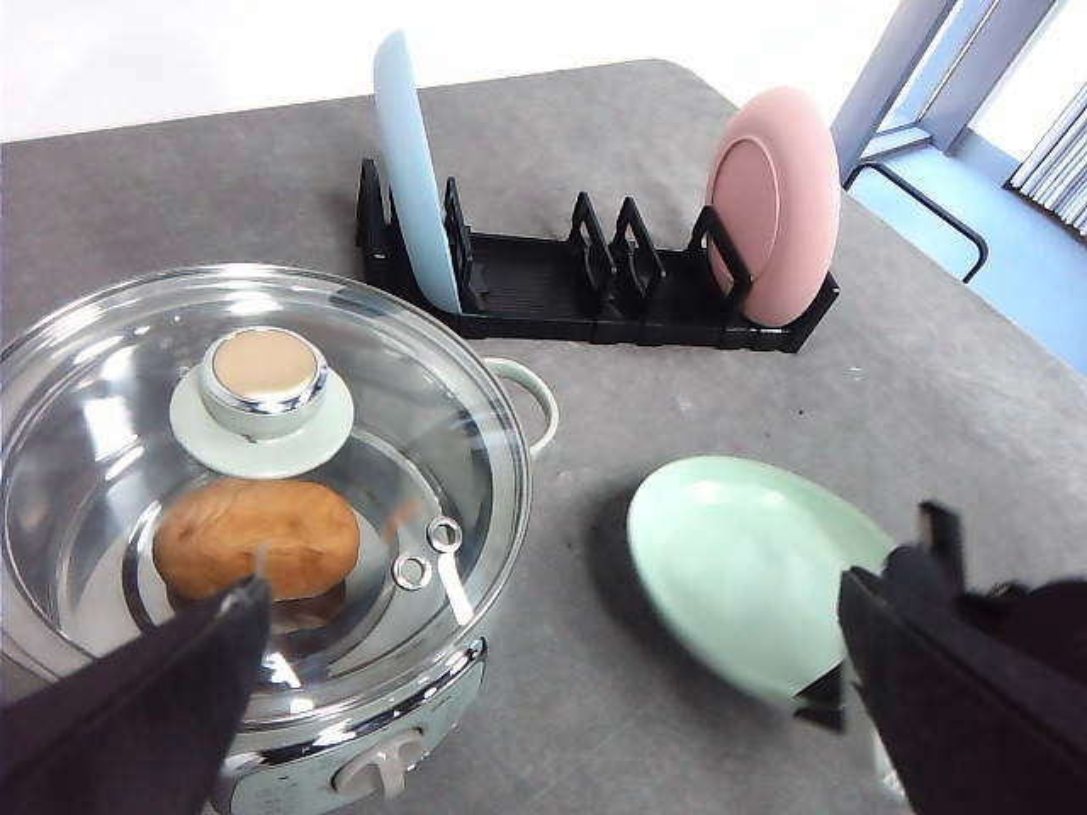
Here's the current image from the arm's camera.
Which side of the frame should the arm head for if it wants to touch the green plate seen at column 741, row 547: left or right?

right

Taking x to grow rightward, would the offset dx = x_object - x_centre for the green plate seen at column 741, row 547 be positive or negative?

positive

